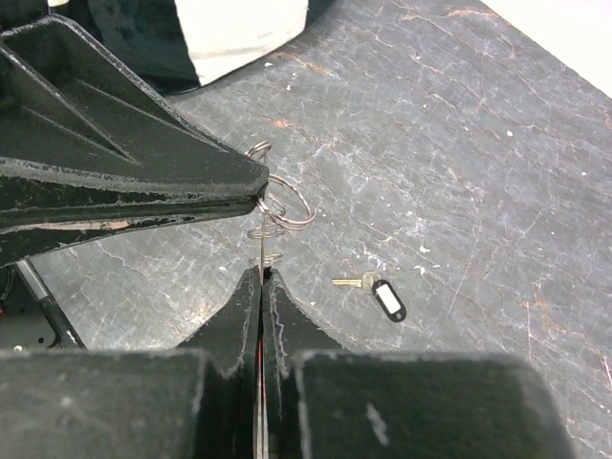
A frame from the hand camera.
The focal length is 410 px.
- Quick check: how far is the black tag at <384, 295> from the spot at <333, 319>? A rough figure will do. Reply in plain English.
- Measured in 3D, the distance from the black tag at <384, 295> to the spot at <333, 319> is 6 cm.
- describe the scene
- A wrist or gripper view looks down at a grey veined surface with a small key and a black tag on it. Dark gripper parts fill the left and bottom, with thin metal rings at the tip of the left one. Black and white material shows at the top left, and a plain white area is at the top right.
- What is the depth value of the spot at <333, 319>? A rough figure will do. Reply in plain English.
- Measured from the camera, the spot at <333, 319> is 44 cm away.
- Who's farther from the camera here, the black tag at <384, 295> or the spot at <604, 25>? Reply in plain English.
- For the black tag at <384, 295> versus the spot at <604, 25>, the deeper object is the spot at <604, 25>.
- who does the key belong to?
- Can't tell from the photo.
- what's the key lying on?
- The key is lying on a grey, stone-look surface with lighter veins.
